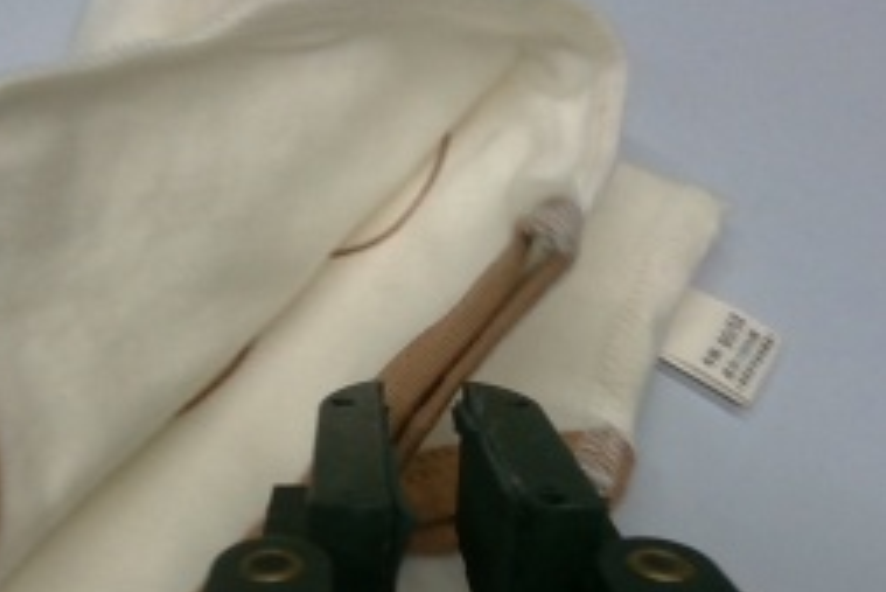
Input: How far is the cloth near (145,334) from the small white label near (723,348), in mm?
Output: roughly 108 millimetres
Input: Can I get the width of the small white label, in mm?
Output: Around 19 millimetres across.
Input: Give me the depth of the small white label. I need it in mm.
Output: It's roughly 147 millimetres from the lens.
